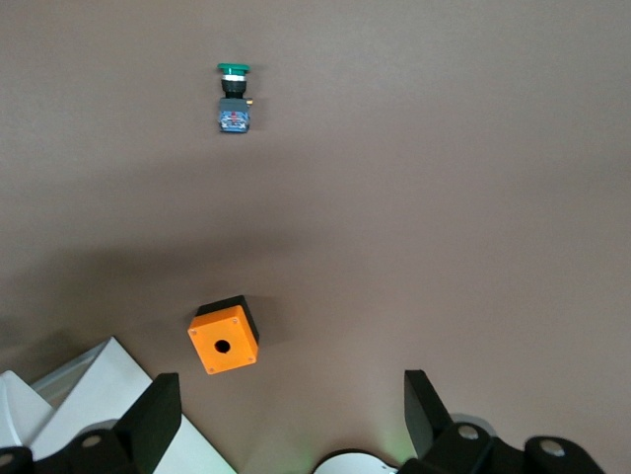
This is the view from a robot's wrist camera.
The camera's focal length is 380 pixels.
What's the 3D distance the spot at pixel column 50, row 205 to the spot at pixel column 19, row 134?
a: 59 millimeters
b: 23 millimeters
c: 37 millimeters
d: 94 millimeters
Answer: d
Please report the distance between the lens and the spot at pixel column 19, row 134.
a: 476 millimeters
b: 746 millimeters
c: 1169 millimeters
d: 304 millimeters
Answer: a
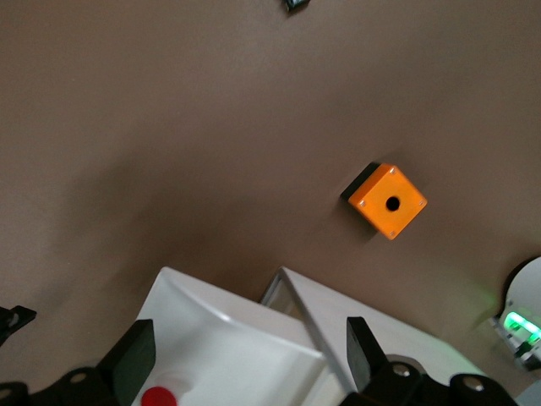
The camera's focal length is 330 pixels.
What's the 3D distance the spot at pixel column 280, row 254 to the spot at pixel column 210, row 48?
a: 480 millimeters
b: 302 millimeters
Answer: b
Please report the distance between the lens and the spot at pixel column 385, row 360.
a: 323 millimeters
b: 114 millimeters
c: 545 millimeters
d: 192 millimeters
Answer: b
